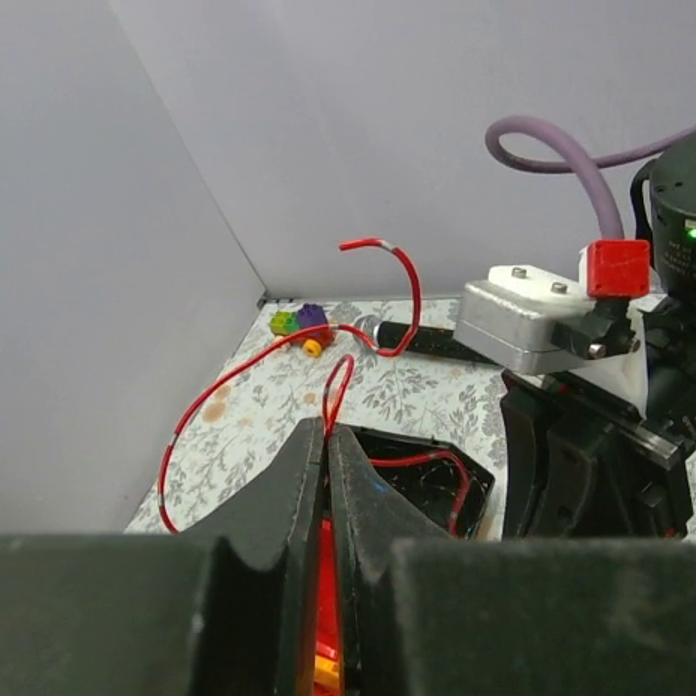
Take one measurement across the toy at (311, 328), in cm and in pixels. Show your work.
True span ≈ 9.4 cm
Edge pixels: (281, 311), (332, 340)
Apparent span = sqrt((332 - 281)^2 + (340 - 311)^2) = 59 px
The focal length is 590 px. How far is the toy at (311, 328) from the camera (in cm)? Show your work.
Distance from the camera = focal length * true span / apparent span = 590 * 9.4 / 59 = 94.0 cm
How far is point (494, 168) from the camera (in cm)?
77.4
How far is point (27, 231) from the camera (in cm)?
70.7
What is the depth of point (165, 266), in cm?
89.8
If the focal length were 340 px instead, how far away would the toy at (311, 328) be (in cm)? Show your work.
Distance from the camera = focal length * true span / apparent span = 340 * 9.4 / 59 = 54.2 cm
